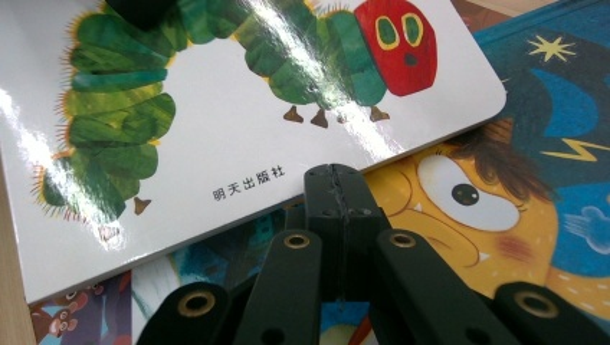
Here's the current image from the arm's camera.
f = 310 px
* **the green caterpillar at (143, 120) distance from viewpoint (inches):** 3.9
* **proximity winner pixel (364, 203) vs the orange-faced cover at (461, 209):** pixel (364, 203)
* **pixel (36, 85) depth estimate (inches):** 4.2
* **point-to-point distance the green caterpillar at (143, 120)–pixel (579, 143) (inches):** 5.8
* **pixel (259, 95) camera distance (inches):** 4.0
